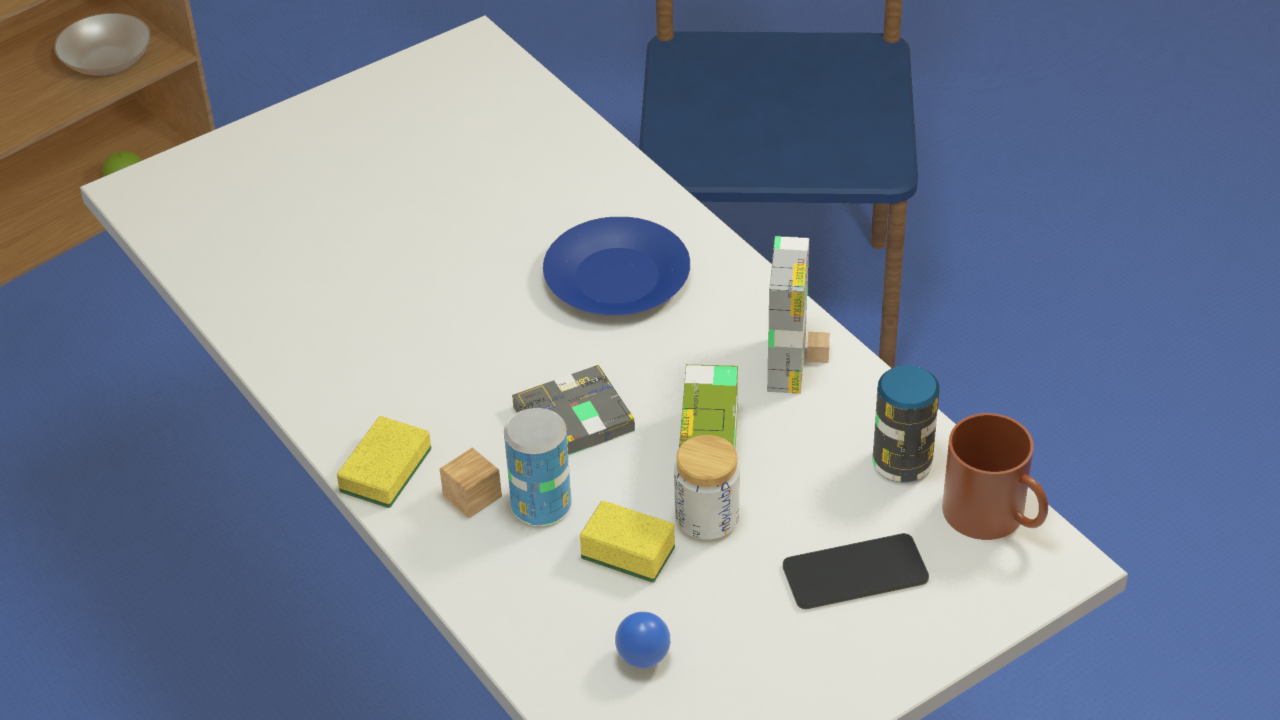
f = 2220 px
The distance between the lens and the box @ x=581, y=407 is two hundred forty-nine centimetres.
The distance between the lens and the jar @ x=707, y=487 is two hundred thirty-one centimetres.
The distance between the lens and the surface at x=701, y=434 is two hundred thirty-eight centimetres.
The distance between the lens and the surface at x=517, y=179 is two hundred eighty-one centimetres.
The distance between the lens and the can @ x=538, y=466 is two hundred thirty-two centimetres.
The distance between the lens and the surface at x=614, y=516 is two hundred thirty-five centimetres.
